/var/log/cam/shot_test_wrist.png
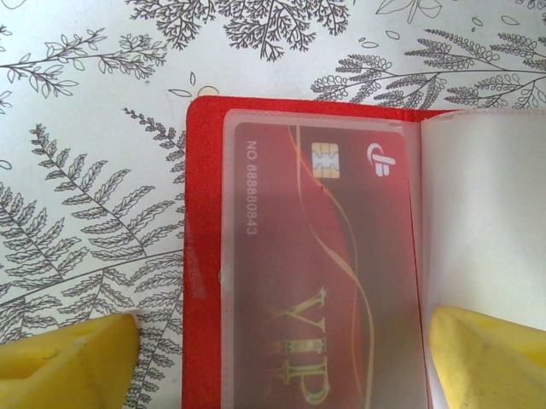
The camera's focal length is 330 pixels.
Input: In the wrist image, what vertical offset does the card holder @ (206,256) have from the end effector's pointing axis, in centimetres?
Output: 1.4 up
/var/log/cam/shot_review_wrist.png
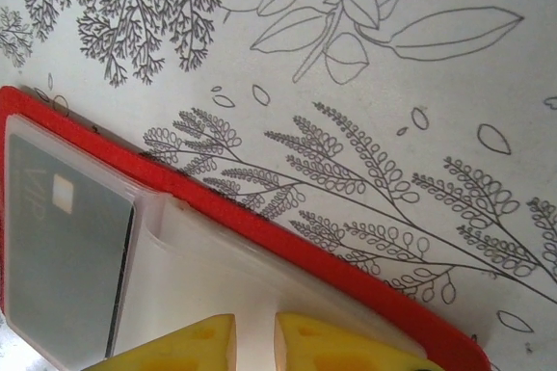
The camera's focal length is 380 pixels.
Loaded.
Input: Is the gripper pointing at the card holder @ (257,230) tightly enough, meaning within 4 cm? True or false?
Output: True
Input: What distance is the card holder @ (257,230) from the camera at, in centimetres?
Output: 9.5
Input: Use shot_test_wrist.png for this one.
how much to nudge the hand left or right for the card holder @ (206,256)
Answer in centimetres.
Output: 2.3 left
